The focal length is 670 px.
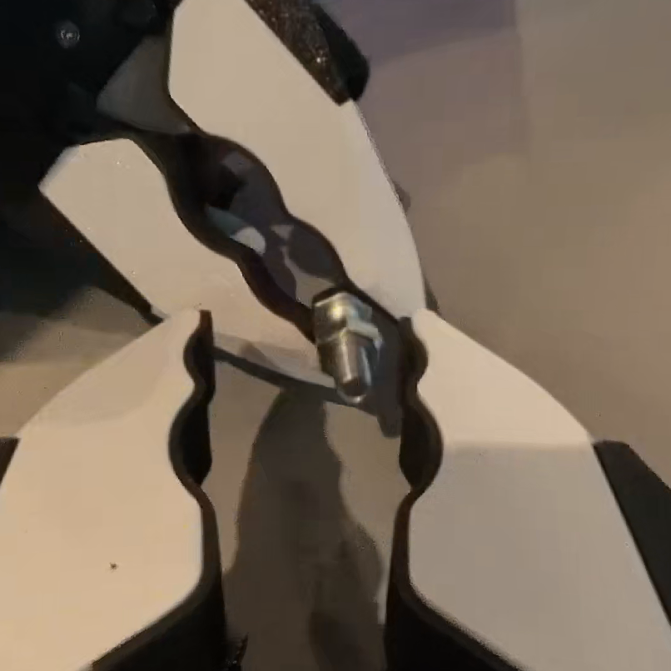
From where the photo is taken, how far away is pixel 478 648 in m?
0.064

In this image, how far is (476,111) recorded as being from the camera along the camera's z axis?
0.896 feet

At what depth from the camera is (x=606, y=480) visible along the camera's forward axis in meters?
0.086

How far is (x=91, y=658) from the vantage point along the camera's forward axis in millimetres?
61

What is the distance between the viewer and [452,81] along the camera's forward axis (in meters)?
0.289

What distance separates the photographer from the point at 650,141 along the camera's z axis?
0.807 feet

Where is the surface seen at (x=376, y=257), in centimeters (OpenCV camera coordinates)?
(0.9, -1.7, 15.3)

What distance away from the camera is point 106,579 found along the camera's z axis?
0.070m

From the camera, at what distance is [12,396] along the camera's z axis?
21.8 centimetres

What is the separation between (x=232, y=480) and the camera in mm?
186

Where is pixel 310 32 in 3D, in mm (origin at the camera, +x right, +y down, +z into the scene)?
(-6, -63, 144)

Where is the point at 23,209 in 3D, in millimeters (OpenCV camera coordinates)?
(-77, -30, 162)
